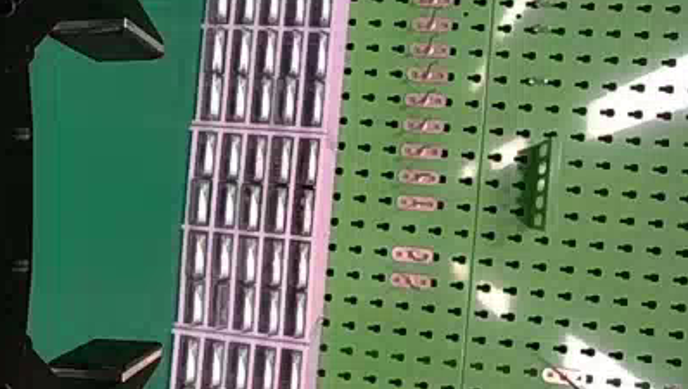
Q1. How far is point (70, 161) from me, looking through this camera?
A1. About 38.1 centimeters.

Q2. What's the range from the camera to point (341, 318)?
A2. 72.3 centimeters.

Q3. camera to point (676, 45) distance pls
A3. That's 68.0 centimeters.

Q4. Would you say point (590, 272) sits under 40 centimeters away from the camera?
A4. nope

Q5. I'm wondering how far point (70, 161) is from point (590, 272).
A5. Roughly 82.8 centimeters in a straight line.

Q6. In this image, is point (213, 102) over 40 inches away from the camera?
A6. nope

